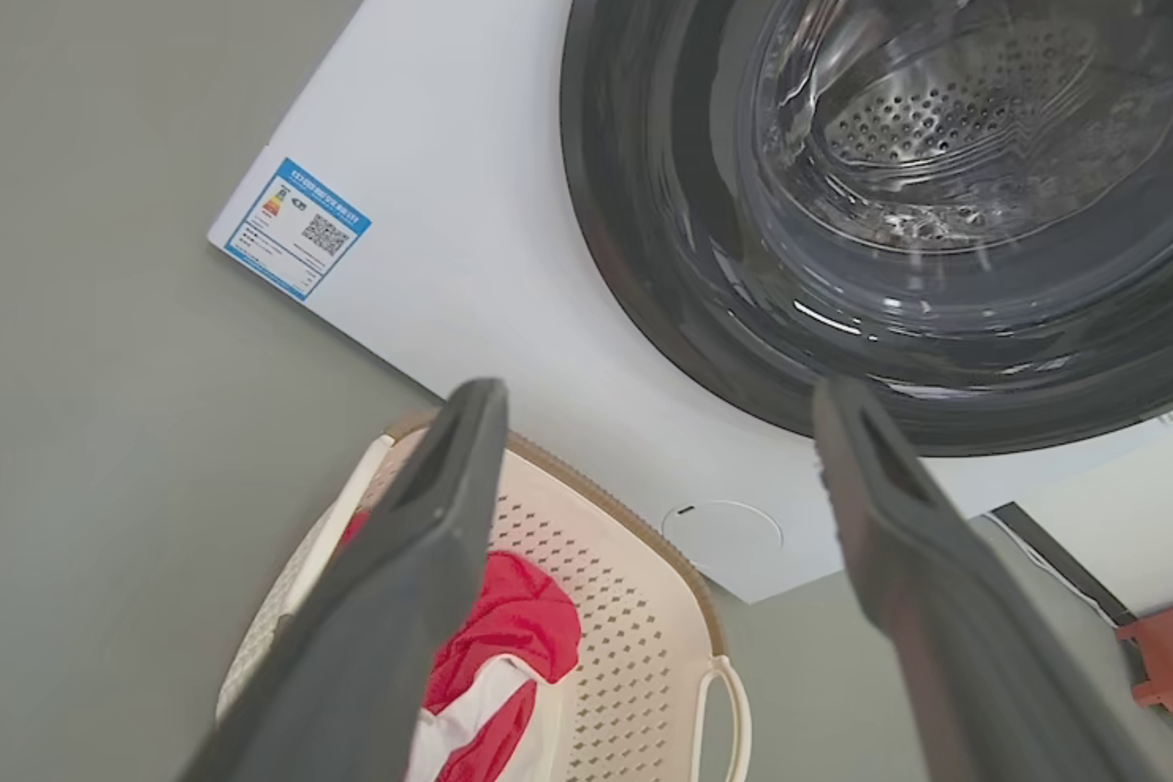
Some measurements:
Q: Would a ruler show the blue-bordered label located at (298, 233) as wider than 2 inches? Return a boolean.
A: true
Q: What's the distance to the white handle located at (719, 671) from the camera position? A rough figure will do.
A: 21 inches
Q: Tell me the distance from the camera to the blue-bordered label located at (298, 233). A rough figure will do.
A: 22 inches
